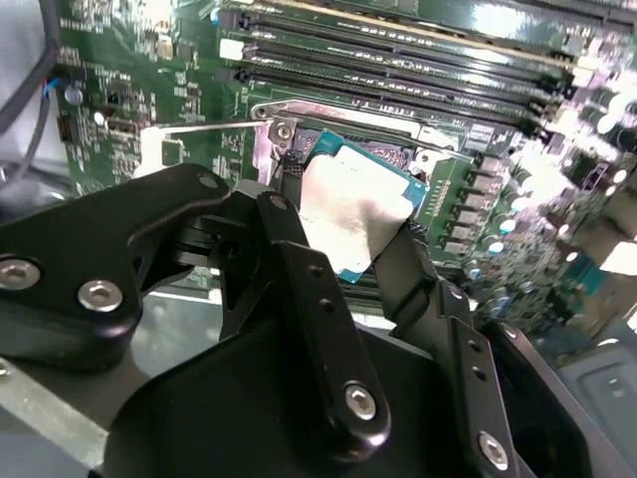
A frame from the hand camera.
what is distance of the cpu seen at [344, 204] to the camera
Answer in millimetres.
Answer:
146 mm
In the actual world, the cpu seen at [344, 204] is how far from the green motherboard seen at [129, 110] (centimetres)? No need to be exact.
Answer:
12 cm
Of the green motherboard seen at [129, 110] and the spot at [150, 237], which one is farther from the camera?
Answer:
the green motherboard seen at [129, 110]
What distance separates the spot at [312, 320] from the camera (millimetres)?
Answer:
72 mm
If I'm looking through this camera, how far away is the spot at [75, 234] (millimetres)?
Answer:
69 mm
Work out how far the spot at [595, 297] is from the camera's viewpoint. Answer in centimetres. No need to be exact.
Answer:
23 cm
